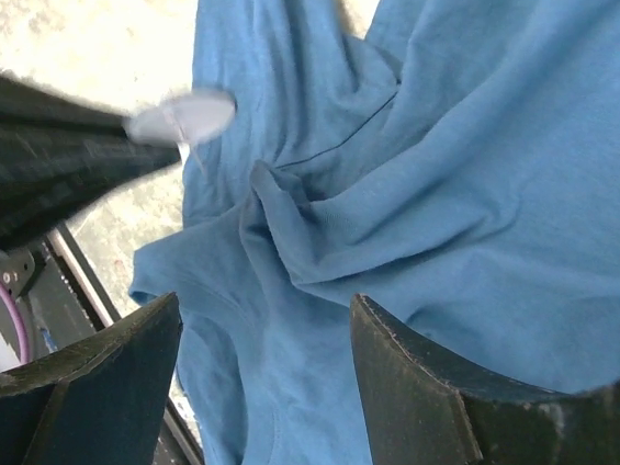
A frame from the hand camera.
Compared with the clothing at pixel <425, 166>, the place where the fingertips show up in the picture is lower.
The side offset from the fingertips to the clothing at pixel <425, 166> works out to 6.6 cm right.
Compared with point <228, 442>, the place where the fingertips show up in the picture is higher.
